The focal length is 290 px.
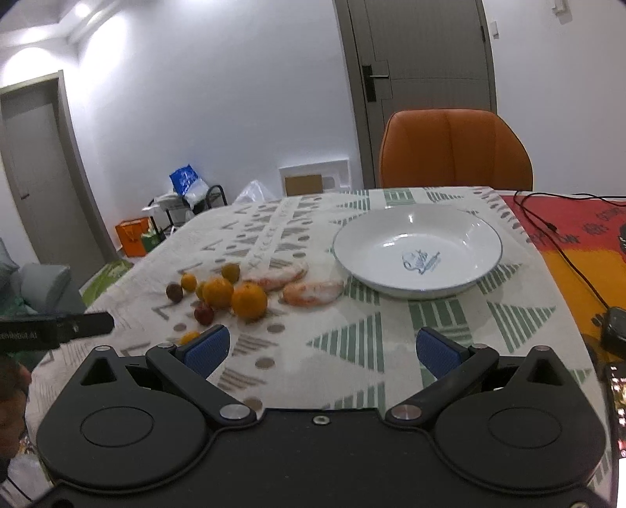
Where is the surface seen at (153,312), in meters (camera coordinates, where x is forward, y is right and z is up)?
(0.354, -0.235, -0.076)

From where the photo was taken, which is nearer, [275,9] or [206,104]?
[275,9]

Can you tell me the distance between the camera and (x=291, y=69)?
59.58 inches

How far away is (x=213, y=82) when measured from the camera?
161.1cm

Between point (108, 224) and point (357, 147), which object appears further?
point (108, 224)

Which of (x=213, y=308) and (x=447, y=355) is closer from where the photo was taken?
(x=447, y=355)

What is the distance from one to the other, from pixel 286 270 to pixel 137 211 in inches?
100.66

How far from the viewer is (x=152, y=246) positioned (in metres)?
2.12

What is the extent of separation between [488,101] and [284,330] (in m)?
1.82

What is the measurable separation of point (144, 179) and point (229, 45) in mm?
1316

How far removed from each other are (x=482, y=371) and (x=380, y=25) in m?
1.86

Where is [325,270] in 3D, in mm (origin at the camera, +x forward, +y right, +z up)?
(379, 4, -16)

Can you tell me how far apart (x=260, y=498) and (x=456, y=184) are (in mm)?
911

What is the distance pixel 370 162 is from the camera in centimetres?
174.3

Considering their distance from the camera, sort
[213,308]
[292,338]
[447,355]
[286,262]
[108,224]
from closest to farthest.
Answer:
[447,355], [292,338], [213,308], [286,262], [108,224]

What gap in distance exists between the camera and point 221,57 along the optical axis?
1.51 metres

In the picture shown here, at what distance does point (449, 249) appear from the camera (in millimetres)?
364

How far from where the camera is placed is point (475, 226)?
351 mm

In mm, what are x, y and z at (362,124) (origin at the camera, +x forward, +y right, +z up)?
(1627, 245, 812)

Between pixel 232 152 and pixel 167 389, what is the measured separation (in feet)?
6.69

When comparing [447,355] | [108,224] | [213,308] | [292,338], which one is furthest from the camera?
[108,224]

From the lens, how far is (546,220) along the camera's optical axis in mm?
401

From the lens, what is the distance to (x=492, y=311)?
26.2cm
